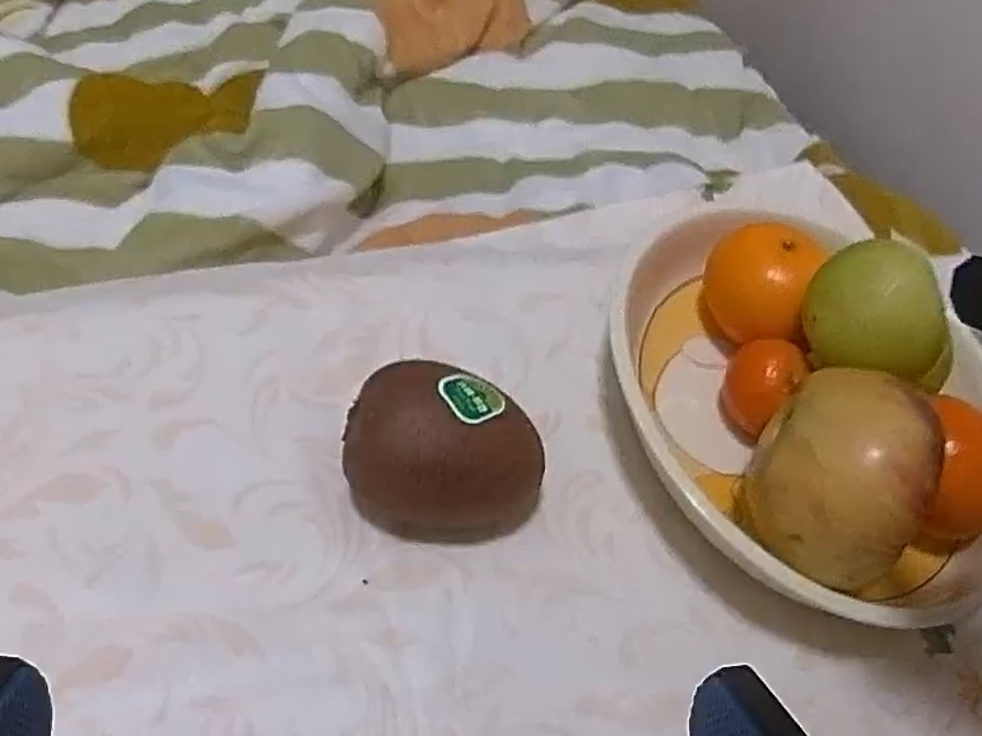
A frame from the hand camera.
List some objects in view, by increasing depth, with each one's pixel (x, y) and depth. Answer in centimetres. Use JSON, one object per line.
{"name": "green pear", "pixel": [876, 304], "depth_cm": 22.0}
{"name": "brown kiwi fruit", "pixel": [431, 448], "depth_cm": 22.7}
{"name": "orange fruit", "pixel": [761, 375], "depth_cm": 25.7}
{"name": "orange fruit", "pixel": [757, 278], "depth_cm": 26.8}

